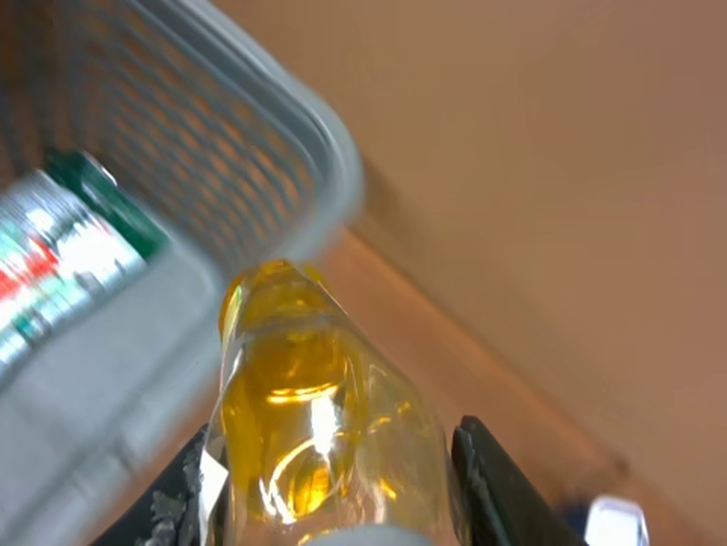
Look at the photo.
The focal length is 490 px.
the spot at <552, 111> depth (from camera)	42.7 cm
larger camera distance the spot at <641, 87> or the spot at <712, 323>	the spot at <712, 323>
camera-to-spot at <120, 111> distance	43.4 cm
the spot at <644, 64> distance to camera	36.9 cm
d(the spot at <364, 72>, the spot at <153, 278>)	30.2 cm
